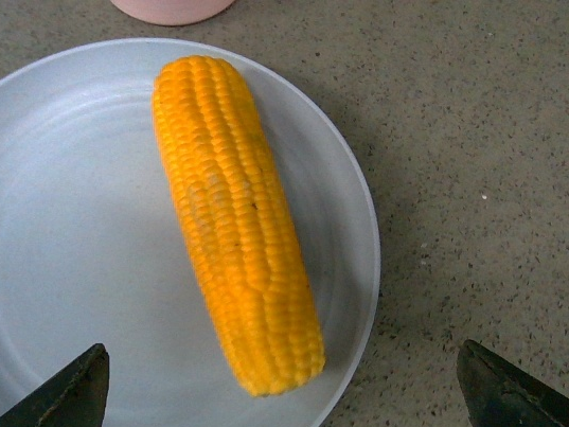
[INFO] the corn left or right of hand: left
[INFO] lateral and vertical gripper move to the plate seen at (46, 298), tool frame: left: 106 millimeters and down: 49 millimeters
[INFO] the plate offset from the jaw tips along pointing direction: 91 millimeters
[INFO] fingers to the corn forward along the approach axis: 77 millimeters
